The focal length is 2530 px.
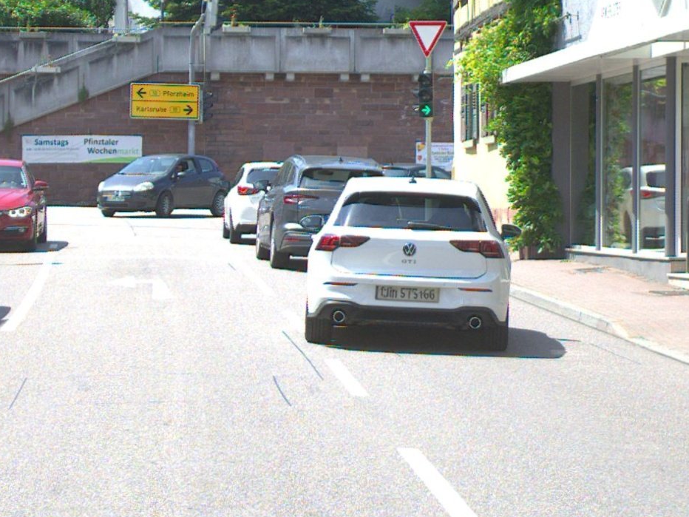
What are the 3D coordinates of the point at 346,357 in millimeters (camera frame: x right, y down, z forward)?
(17, 789, 20295)

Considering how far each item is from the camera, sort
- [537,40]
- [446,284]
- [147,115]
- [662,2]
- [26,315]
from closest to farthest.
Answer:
[446,284], [26,315], [662,2], [537,40], [147,115]

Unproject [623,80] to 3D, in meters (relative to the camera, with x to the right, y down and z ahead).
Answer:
(3.82, -2.42, 34.72)

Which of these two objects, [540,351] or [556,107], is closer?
[540,351]

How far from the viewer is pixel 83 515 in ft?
36.5

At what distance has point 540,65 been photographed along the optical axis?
36050 millimetres

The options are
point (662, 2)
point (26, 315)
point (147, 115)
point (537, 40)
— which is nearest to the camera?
point (26, 315)

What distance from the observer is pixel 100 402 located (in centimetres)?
1610

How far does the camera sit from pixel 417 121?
7501cm

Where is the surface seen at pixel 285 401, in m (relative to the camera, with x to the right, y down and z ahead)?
(-0.38, 0.91, 16.32)

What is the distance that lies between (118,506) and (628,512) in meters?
2.37

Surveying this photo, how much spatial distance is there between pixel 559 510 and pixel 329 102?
63451 mm

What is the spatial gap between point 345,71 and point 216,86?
391 centimetres

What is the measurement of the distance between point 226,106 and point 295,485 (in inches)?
2429

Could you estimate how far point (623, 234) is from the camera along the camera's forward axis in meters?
34.7

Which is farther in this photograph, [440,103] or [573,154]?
[440,103]

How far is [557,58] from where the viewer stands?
36836 millimetres

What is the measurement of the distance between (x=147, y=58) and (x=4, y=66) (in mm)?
5198

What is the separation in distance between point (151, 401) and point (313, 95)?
5888 centimetres

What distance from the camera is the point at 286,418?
15.3 m

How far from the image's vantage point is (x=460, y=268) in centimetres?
2087

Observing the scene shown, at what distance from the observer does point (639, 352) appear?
2193 cm

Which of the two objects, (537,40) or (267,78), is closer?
(537,40)
